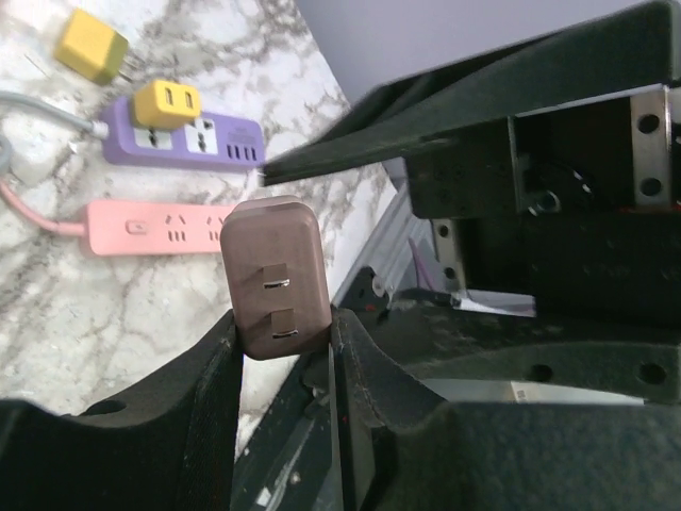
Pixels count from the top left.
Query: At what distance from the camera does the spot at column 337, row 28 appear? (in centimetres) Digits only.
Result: 64.8
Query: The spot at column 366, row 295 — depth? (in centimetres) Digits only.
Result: 62.5
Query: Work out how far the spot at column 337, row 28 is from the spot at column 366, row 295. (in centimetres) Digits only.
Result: 37.5
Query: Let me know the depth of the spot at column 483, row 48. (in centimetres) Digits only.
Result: 59.6
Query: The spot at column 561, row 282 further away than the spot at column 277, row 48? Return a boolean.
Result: false
